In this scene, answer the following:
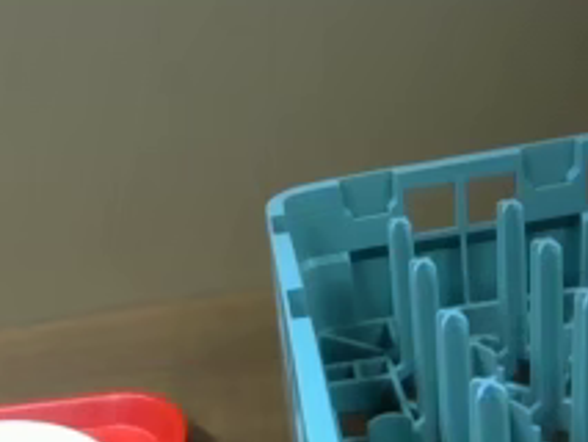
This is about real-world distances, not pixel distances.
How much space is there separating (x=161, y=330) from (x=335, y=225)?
0.16 metres

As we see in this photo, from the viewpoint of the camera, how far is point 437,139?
2.001ft

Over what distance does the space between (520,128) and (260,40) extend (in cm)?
17.7

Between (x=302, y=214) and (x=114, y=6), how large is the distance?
188mm

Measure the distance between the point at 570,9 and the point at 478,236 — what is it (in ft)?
0.57

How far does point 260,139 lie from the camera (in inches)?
23.58

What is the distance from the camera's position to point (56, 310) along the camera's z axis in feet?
2.06

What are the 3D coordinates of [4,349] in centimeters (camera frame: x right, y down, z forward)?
(-20.0, 8.8, 59.4)

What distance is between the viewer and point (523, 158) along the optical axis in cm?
50.1

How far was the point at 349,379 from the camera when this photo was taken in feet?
1.57

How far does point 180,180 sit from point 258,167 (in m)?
0.05

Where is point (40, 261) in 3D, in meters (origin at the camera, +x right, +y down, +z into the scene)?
(-0.179, 0.028, 0.613)

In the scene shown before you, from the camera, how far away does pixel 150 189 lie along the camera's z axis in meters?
0.60

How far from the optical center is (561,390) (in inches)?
16.94

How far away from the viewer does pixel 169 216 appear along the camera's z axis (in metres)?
0.61

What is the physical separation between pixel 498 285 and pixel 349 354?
86 mm

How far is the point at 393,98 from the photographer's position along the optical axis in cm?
59.8

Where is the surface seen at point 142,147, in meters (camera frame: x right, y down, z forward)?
(-0.101, -0.048, 0.594)
